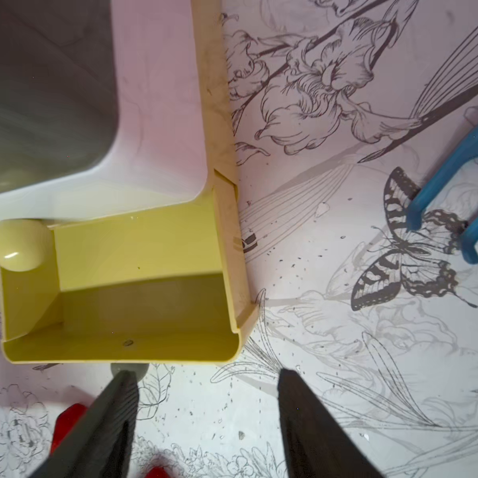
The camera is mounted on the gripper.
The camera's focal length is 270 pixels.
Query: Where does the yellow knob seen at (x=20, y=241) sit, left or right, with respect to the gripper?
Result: left
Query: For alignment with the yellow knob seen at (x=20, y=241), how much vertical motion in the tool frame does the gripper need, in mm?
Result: up: 22
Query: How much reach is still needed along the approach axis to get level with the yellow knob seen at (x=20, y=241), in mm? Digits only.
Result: 60
